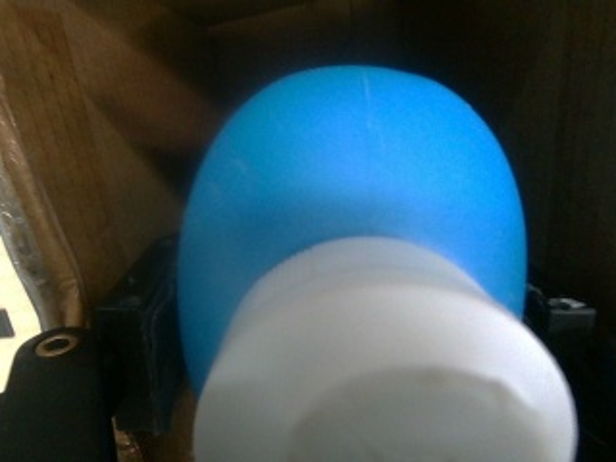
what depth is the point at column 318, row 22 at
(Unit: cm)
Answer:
20 centimetres
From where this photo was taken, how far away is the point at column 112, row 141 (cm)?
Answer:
8 centimetres
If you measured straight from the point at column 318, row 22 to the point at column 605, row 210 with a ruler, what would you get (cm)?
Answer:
16 centimetres
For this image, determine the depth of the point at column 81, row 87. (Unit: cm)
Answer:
8 centimetres
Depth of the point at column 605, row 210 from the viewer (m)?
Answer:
0.07 metres
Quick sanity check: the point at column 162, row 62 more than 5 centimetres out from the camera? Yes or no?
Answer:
yes
